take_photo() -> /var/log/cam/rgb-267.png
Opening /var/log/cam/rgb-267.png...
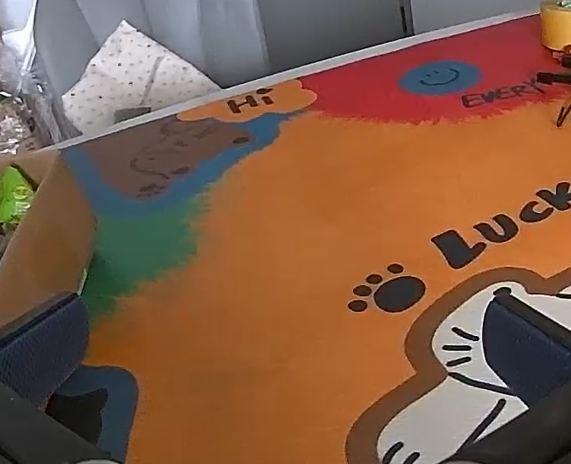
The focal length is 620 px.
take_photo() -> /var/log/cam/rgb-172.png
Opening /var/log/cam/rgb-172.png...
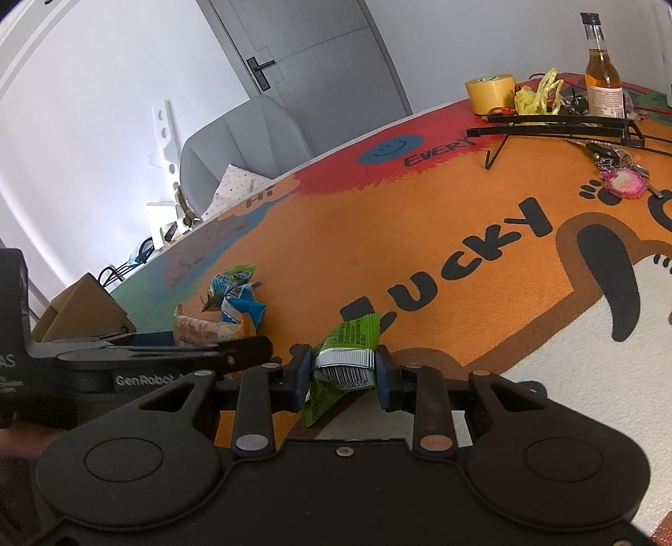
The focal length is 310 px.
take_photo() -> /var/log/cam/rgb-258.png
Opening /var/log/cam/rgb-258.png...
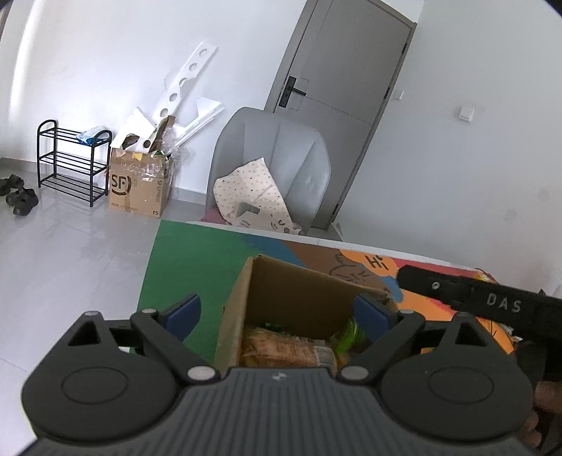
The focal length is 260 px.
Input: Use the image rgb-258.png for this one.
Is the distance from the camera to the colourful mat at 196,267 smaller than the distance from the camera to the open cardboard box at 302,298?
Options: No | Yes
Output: No
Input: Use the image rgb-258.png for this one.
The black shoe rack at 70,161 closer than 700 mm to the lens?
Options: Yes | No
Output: No
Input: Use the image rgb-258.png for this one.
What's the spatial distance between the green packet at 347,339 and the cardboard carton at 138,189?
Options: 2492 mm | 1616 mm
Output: 1616 mm
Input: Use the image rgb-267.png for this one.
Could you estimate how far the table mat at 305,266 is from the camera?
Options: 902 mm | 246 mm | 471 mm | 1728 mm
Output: 471 mm
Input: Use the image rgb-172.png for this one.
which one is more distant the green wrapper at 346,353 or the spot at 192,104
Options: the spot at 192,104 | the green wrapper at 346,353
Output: the spot at 192,104
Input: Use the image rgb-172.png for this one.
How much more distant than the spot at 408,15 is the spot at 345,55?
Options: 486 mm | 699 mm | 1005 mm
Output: 486 mm
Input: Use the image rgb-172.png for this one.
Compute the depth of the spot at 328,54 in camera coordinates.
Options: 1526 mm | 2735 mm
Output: 1526 mm
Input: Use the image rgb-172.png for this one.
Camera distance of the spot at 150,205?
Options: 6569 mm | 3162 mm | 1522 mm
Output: 1522 mm
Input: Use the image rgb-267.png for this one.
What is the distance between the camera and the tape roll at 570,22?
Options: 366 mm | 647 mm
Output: 647 mm
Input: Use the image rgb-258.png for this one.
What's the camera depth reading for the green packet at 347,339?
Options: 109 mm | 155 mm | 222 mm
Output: 222 mm
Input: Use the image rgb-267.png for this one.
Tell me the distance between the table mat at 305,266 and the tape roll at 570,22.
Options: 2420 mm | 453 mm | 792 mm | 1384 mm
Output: 453 mm
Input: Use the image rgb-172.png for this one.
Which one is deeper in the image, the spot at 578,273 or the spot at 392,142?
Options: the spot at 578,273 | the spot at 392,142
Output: the spot at 392,142
